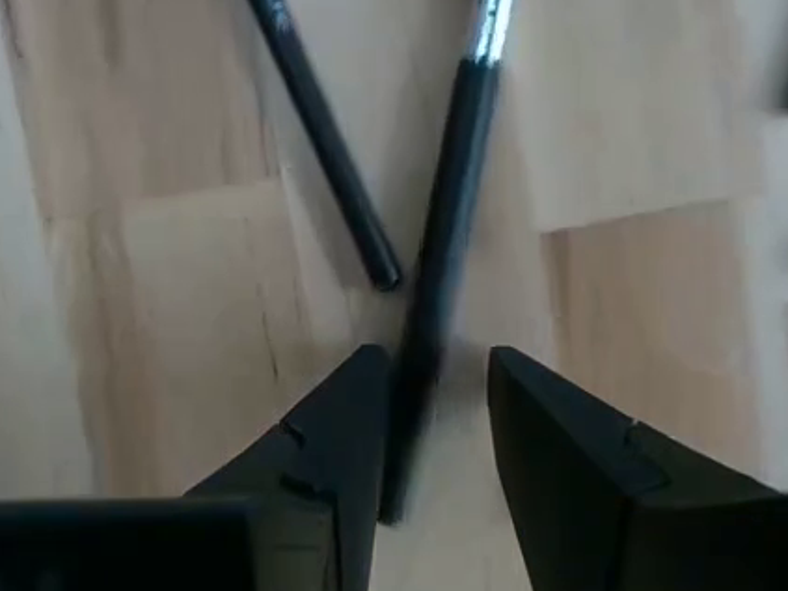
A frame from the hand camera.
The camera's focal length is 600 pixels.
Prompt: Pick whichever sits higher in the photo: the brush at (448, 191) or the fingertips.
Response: the brush at (448, 191)

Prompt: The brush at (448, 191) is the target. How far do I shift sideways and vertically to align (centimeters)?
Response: 0.0 centimetres right, 3.1 centimetres up

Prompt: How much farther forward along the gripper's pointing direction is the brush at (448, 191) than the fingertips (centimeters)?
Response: ~0.8 centimetres

